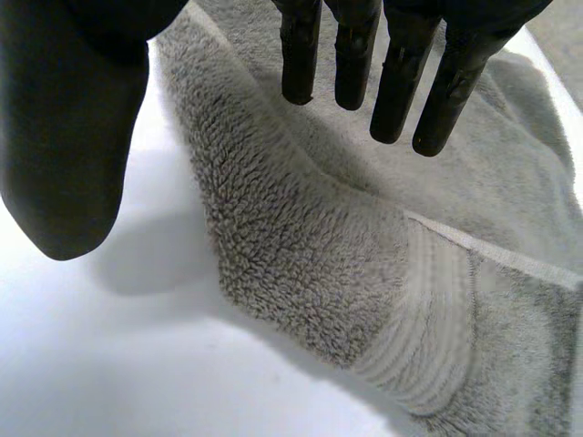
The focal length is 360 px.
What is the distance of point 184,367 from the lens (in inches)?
11.05

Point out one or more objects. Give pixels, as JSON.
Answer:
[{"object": "flat woven band", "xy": [428, 319]}]
